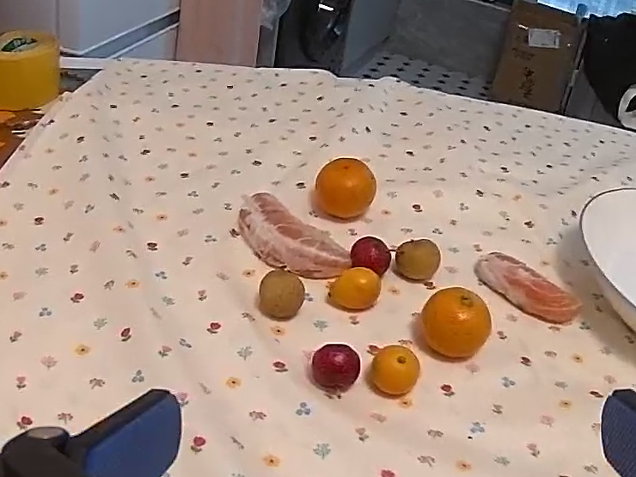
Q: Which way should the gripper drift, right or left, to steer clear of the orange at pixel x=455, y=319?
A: left
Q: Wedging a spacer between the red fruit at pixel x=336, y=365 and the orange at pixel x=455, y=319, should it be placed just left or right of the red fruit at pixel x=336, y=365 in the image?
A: right
